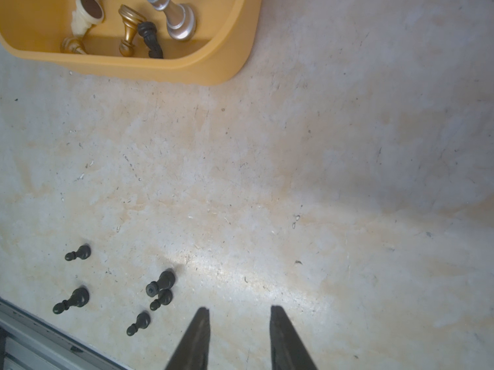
Query: Is the pawn at column 84, row 251 left or right of the gripper, and by how much (cm)? Leave out the unit. Use signs: + is right.
Result: -18.5
Query: What forward advance puts the fingertips level with the pawn at column 84, row 251 (cm)? Leave out the unit.
Result: 13.3
